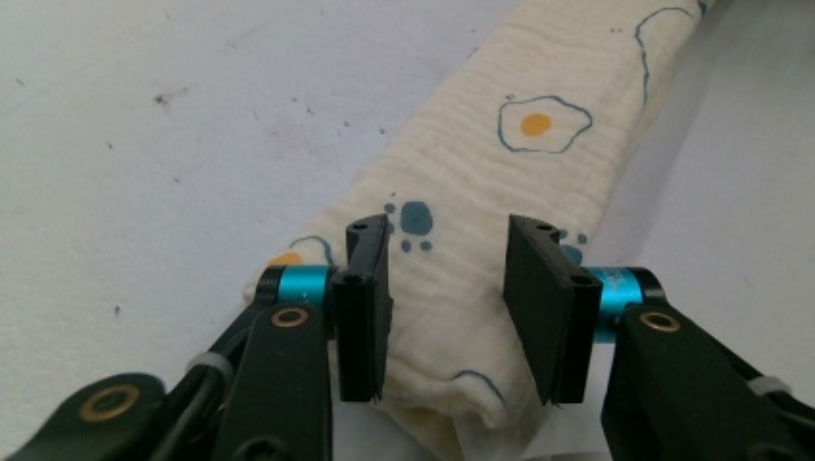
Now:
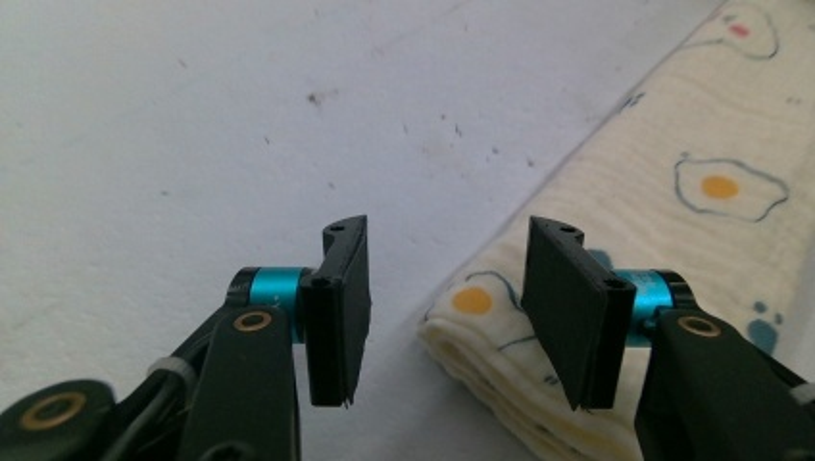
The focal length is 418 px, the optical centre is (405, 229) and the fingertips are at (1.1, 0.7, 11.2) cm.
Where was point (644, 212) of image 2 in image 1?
[467, 158]
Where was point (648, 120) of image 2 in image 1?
[476, 69]
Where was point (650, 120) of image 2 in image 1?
[478, 69]
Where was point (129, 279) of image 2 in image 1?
out of view
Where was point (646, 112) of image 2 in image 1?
[476, 63]
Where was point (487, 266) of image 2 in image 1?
[311, 231]
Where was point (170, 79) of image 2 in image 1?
[7, 99]
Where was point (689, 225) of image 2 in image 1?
[505, 166]
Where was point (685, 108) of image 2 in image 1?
[512, 53]
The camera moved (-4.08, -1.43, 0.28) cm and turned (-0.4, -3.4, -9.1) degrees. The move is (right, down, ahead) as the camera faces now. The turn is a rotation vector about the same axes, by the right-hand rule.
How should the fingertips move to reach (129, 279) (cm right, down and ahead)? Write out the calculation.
Match in image 1: out of view, so can't triangulate
Depth by eye ≈ 11.9 cm
Right of the camera = (x - centre x) · depth / focal length = (129 - 405) · 11.9 / 418 = -7.9 cm
Down from the camera = (y - centre y) · depth / focal length = (279 - 229) · 11.9 / 418 = 1.4 cm
Offset = (right, down, depth) - fingertips = (-7.9, 1.4, 11.9) - (1.1, 0.7, 11.2) = (-9.0, 0.7, 0.7) cm
Is that point where the fingertips would close? no
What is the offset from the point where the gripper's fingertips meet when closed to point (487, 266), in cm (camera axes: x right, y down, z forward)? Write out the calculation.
Match in image 1: (311, 231)
Lens distortion: small
Without the rotation = (311, 231) rotated by (0.4, 3.4, 9.1) degrees = (338, 215)
Shift in x = 338 - 487 = -149 px
Pixels from centre = 338 - 405 = -67 px
Depth = (focal length · move right - pixels from centre · move ahead) / shift = (418 · (-4.08) - (-67) · 0.28) / (-149) = (-1705.44 - (-18.76)) / (-149) = -1686.68 / (-149) = 11.3 cm
Right of the camera = (x - centre x) · depth / focal length = (487 - 405) · 11.3 / 418 = 2.2 cm
Down from the camera = (y - centre y) · depth / focal length = (266 - 229) · 11.3 / 418 = 1.0 cm
Offset = (right, down, depth) - fingertips = (2.2, 1.0, 11.3) - (1.1, 0.7, 11.2) = (1.1, 0.3, 0.1) cm
Is that point where the fingertips would close? yes
